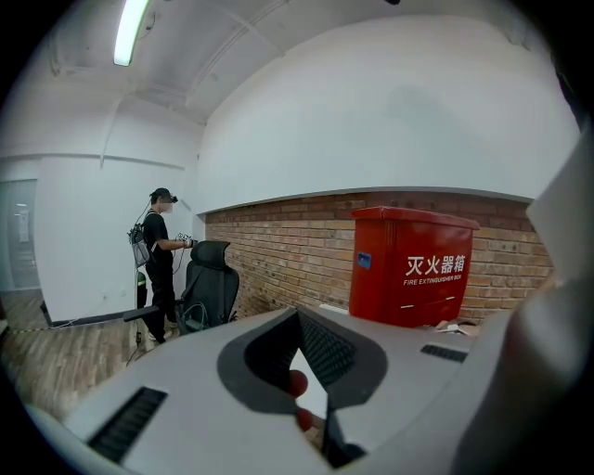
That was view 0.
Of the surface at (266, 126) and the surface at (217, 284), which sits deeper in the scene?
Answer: surface at (266, 126)
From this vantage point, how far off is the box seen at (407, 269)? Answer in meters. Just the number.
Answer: 0.25
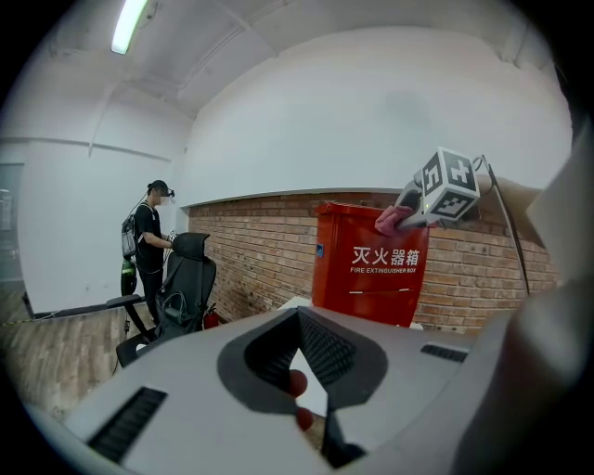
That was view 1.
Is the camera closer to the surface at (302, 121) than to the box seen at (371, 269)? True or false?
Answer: False.
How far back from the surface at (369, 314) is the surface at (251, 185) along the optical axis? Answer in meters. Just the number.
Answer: 0.63
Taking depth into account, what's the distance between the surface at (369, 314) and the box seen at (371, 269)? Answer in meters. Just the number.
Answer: 0.14
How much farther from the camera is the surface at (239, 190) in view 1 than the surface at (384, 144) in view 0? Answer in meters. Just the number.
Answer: 0.52
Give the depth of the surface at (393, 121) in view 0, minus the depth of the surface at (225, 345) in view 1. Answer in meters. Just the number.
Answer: 0.42
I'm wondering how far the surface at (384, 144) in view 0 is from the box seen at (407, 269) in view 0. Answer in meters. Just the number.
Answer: 0.60
